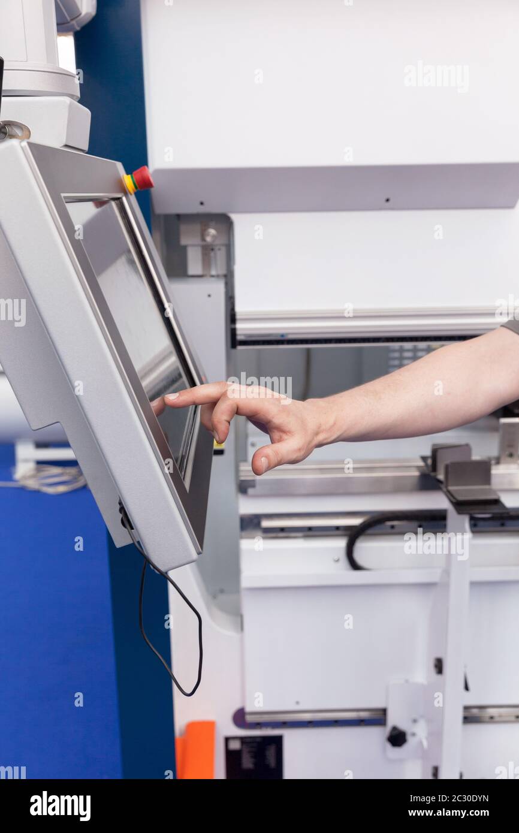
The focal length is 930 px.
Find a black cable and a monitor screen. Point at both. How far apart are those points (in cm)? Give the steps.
Black cable: pixel (181, 594), depth ≈ 105.7 cm
Monitor screen: pixel (136, 316), depth ≈ 115.1 cm
Offset across the image ≈ 33.0 cm
Depth offset = 115.1 − 105.7 = 9.4 cm
Total distance = √(offset across the image² + depth offset²) = √(33.0² + 9.4²) = 34.3 cm
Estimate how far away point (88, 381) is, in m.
0.910
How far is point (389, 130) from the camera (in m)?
1.613
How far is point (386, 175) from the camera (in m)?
1.659
